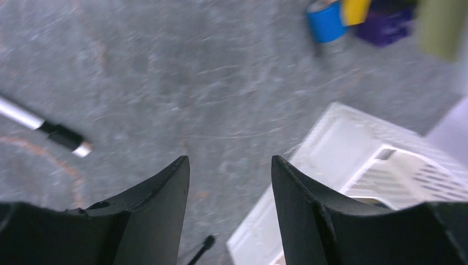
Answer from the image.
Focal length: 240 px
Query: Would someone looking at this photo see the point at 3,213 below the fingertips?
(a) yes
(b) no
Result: a
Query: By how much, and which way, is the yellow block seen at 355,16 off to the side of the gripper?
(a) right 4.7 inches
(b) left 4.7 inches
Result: a
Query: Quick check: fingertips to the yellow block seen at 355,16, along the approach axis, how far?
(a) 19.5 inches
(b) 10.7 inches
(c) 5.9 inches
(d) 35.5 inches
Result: c
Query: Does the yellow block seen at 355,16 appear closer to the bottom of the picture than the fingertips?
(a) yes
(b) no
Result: b
